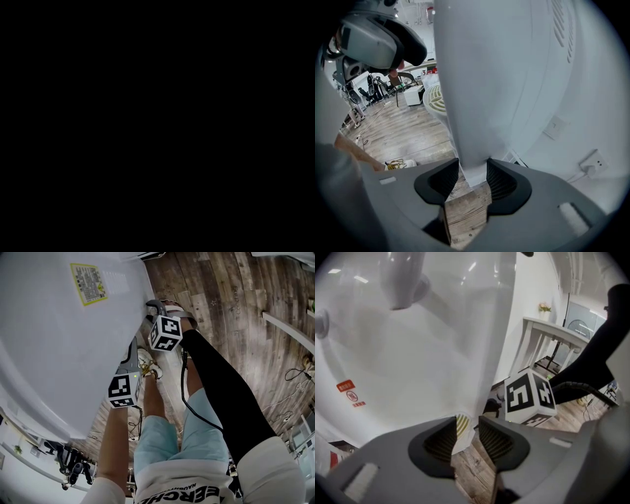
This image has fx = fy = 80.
How far from the camera would you say point (x=447, y=393) is? around 12.3 cm
Which one is more distant from the lens: point (x=518, y=382) or the yellow-striped sticker located at (x=463, y=425)? the yellow-striped sticker located at (x=463, y=425)
From where this photo was taken, how far away is point (x=467, y=413)? around 16.7 cm
